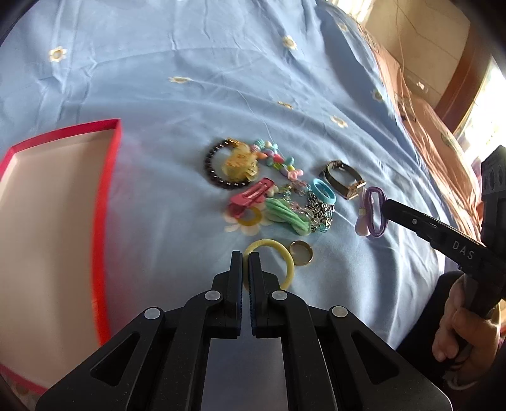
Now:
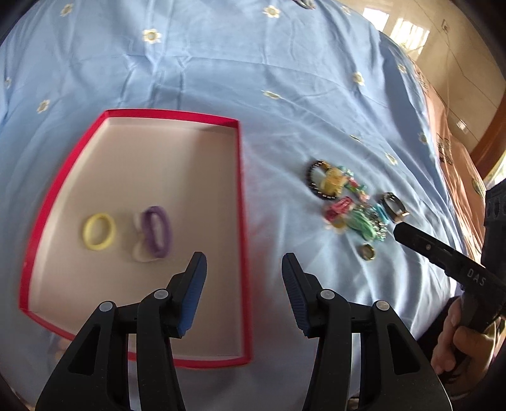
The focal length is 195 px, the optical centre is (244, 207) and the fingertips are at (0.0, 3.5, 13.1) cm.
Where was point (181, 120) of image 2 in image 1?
[69, 137]
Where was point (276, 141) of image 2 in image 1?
[170, 130]
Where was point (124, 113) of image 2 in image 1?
[25, 144]
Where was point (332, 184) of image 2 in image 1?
[237, 167]
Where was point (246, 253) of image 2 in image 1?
[105, 287]
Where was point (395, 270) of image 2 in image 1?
[350, 269]
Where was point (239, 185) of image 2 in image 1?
[100, 195]
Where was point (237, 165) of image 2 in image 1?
[104, 170]
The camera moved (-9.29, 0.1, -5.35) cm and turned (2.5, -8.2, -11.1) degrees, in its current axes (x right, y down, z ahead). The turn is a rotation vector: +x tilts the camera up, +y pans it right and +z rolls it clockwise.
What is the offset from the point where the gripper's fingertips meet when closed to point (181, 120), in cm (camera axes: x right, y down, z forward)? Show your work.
In image 1: (69, 137)
Lens distortion: too large to triangulate
Depth by eye: about 25.2 cm
Right of the camera: about -9.0 cm
Down from the camera: about -12.5 cm
Offset = (right, down, depth) - fingertips = (-9.0, -12.5, 25.2) - (0.0, 3.5, 13.1) = (-9.0, -16.0, 12.1) cm
Between the fingers? no
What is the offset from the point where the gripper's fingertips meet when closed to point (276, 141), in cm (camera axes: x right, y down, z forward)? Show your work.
In image 1: (170, 130)
Lens distortion: too large to triangulate
Depth by eye: about 29.2 cm
Right of the camera: about 5.1 cm
Down from the camera: about -10.4 cm
Offset = (right, down, depth) - fingertips = (5.1, -10.4, 29.2) - (0.0, 3.5, 13.1) = (5.1, -13.9, 16.1) cm
Between the fingers? no
